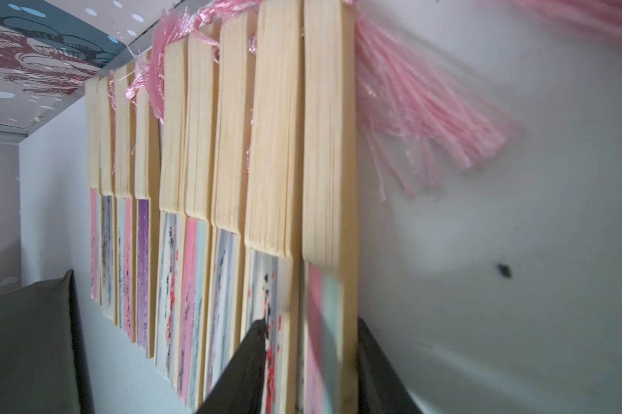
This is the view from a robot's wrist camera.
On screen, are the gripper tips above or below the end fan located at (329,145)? below
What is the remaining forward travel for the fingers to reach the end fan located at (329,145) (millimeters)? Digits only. 26
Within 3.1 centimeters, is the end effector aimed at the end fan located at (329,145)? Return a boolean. false
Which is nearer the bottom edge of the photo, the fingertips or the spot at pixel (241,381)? the spot at pixel (241,381)
